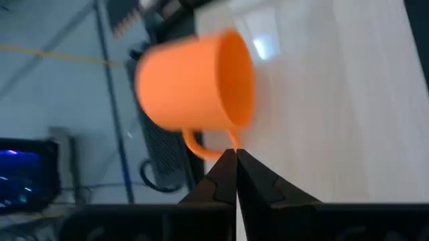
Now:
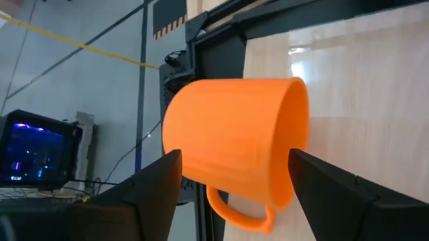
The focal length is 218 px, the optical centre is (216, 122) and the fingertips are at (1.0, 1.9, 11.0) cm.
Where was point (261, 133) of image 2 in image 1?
[209, 77]
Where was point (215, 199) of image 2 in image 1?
[194, 145]
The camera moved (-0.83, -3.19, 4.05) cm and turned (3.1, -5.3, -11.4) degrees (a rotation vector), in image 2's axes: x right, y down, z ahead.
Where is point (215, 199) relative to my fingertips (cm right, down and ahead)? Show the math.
Same point in image 1: (194, 145)
Lens distortion: small
With the camera's turn undone = (194, 145) rotated by (-3.1, 5.3, 11.4) degrees = (209, 154)
Parallax in y = 154 - 199 = -45 px
Pixels from centre = 154 - 122 = 32 px
Depth = (focal length * move down - pixels from centre * move ahead) / parallax = (218 * (-3.19) - 32 * 4.05) / (-45) = (-695.42 - 129.6) / (-45) = -825.02 / (-45) = 18.3 cm
Right of the camera = (x - centre x) * depth / focal length = (215 - 216) * 18.3 / 218 = -0.1 cm
Down from the camera = (y - centre y) * depth / focal length = (199 - 122) * 18.3 / 218 = 6.5 cm
Offset = (right, down, depth) - fingertips = (-0.1, 6.5, 18.3) - (1.0, 1.9, 11.0) = (-1.1, 4.6, 7.3) cm
Would closing now pinch that exact spot? no
